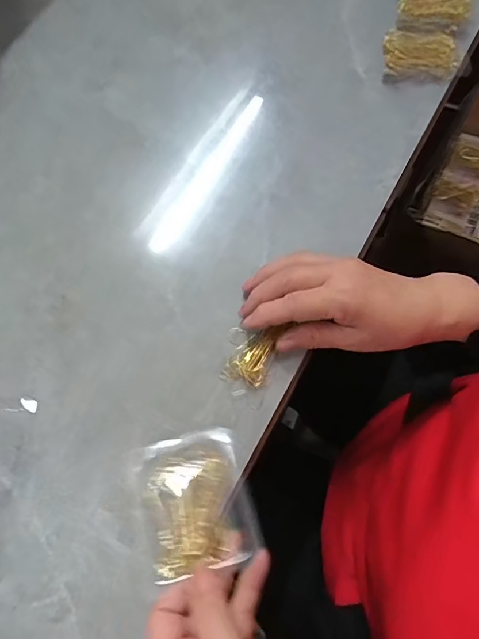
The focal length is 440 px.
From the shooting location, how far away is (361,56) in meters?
0.45

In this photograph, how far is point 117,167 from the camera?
1.355 feet

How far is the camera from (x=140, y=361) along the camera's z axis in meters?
0.35

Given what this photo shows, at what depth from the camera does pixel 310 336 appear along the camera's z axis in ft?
1.08

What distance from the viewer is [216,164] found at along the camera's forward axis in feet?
1.34

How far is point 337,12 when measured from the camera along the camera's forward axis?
0.47 metres

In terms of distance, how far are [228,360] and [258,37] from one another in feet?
1.18

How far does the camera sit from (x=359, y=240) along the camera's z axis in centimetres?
38.7

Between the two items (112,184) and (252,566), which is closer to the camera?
(252,566)

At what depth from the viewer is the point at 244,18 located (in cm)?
47.9

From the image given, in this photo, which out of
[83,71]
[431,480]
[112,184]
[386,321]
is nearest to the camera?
[431,480]

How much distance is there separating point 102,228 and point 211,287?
11.3cm

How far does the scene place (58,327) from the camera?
0.37 meters

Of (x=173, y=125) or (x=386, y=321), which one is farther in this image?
(x=173, y=125)

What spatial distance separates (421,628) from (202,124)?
0.42 meters

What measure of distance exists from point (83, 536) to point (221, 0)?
541mm

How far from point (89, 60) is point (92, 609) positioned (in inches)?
19.54

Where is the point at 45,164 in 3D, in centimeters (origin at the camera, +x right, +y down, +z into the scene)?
(-18.1, -14.4, 41.5)

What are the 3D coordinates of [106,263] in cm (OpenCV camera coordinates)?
(-11.4, -4.8, 38.2)

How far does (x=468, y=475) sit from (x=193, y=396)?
19.6 cm

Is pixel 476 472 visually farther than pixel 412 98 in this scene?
No

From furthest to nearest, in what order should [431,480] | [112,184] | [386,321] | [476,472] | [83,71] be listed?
[83,71] > [112,184] > [386,321] > [431,480] > [476,472]

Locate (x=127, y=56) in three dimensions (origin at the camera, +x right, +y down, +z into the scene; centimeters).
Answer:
(-11.8, -27.7, 46.5)
